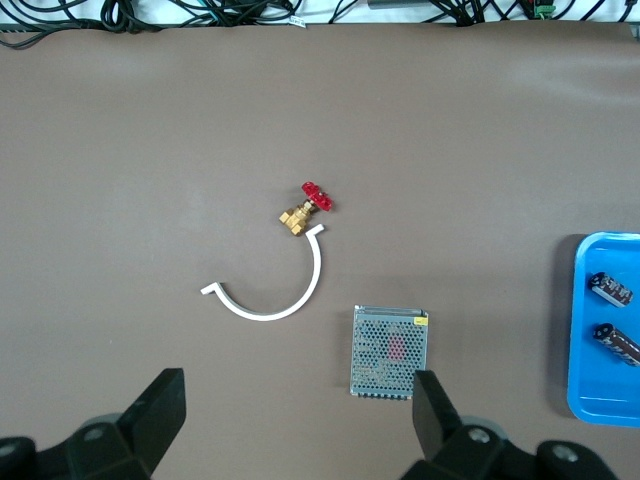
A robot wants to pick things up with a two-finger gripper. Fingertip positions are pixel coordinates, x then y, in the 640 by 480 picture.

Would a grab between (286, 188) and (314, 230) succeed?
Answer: No

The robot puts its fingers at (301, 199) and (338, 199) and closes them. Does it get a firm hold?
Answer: No

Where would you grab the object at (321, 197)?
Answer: [[308, 207], [327, 188]]

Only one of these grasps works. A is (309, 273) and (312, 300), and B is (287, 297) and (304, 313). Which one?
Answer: B

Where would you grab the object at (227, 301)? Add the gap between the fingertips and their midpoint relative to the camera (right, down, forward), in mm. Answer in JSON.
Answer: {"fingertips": [[286, 299], [295, 317]], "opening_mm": 29, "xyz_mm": [-47, 94, 567]}

